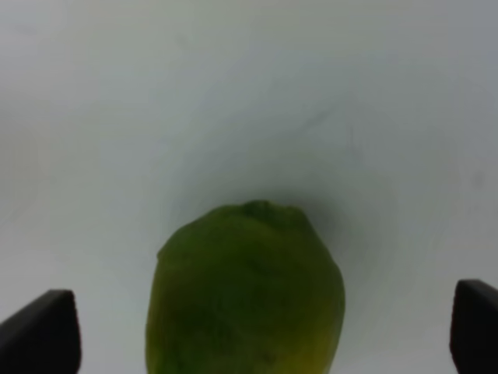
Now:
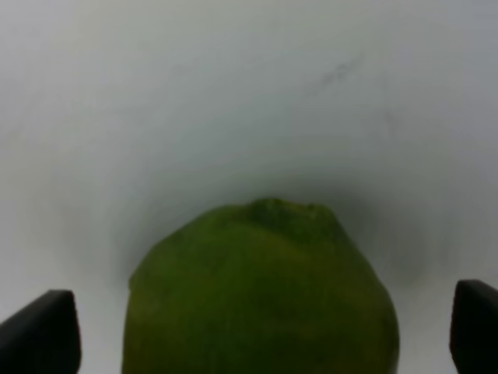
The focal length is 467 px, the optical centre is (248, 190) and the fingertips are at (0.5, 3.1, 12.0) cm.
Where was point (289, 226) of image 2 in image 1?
[272, 219]
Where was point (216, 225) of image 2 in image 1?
[219, 219]
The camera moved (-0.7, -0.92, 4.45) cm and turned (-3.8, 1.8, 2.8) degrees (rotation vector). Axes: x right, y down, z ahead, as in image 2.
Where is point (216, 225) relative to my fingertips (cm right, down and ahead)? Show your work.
Same point in image 1: (219, 219)
Lens distortion: small
Corrected for the turn = (219, 219) rotated by (3.8, -1.8, -2.8) degrees = (205, 190)
Shift in y = 190 − 225 = -35 px
Pixels from centre = 190 − 190 = 0 px
Depth = (focal length × move down − pixels from centre × move ahead) ÷ shift = (467 × (-0.92) − 0 × 4.45) ÷ (-35) = (-429.64 − 0) ÷ (-35) = -429.64 ÷ (-35) = 12.3 cm
Right of the camera = (x − centre x) × depth ÷ focal length = (216 − 248) × 12.3 ÷ 467 = -0.8 cm
Down from the camera = (y − centre y) × depth ÷ focal length = (225 − 190) × 12.3 ÷ 467 = 0.9 cm
From the fingertips = (right, down, depth) − fingertips = (-0.8, 0.9, 12.3) − (0.5, 3.1, 12.0) = (-1.3, -2.2, 0.3) cm
Would closing now pinch that exact spot? no
